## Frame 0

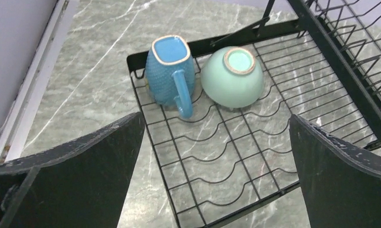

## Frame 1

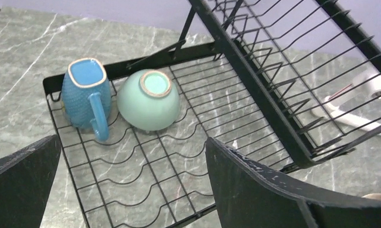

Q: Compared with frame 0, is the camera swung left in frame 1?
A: No.
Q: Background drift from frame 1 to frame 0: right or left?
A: Right.
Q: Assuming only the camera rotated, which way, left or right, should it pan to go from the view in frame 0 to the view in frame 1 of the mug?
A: Right.
